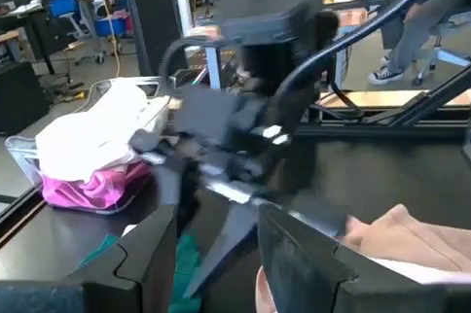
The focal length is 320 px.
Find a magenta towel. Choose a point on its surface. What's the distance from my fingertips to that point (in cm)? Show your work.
Where the fingertips would meet: at (221, 220), depth ≈ 11.0 cm
Magenta towel: at (97, 194), depth ≈ 42.2 cm
Ahead = object depth - fingertip depth = 42.2 - 11.0 = 31.2 cm
Right of the fingertips ≈ -13.6 cm
Down from the fingertips ≈ 2.1 cm
Distance = sqrt(ahead^2 + right^2 + down^2) = sqrt(31.2^2 + (-13.6)^2 + 2.1^2) = 34.1 cm
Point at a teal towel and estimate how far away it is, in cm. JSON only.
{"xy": [184, 307], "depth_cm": 27.2}
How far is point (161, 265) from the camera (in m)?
0.075
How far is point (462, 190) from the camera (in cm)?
35.1
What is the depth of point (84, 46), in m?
4.709
